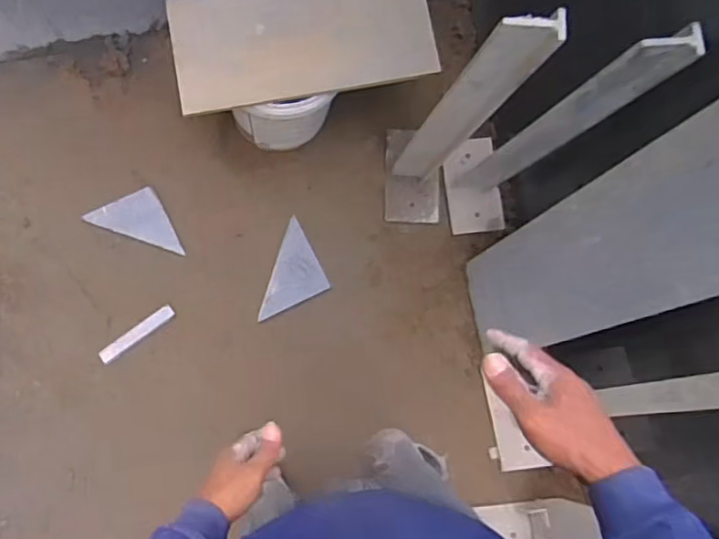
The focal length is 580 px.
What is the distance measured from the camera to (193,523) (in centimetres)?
54.7

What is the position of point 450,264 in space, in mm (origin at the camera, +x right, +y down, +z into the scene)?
(217, -9, 1553)

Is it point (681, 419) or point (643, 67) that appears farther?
point (681, 419)

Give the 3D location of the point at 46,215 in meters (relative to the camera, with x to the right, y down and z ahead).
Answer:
(-0.813, -0.142, 1.396)

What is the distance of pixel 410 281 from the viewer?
1.52 metres

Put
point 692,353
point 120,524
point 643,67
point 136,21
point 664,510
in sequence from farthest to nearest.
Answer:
point 136,21 → point 120,524 → point 692,353 → point 643,67 → point 664,510

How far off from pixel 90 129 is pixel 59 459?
85.0 centimetres

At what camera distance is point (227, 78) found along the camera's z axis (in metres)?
1.25

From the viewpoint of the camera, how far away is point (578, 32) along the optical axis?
131.8 centimetres

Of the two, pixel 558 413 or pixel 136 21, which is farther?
pixel 136 21

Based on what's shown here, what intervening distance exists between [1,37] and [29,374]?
848 millimetres

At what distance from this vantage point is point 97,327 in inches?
53.58

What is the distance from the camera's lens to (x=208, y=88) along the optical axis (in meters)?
1.24

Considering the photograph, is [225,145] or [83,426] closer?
[83,426]

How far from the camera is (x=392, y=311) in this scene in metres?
1.50

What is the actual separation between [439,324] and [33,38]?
1265mm

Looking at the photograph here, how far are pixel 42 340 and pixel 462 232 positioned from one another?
1102mm

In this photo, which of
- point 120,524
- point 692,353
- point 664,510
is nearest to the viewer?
point 664,510

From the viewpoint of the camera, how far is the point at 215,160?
58.49 inches

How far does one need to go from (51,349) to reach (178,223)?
0.45 m

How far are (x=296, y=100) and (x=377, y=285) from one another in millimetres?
497

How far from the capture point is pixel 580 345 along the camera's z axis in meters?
1.69

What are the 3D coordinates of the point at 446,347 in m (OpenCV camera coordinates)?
(0.203, 0.195, 1.506)
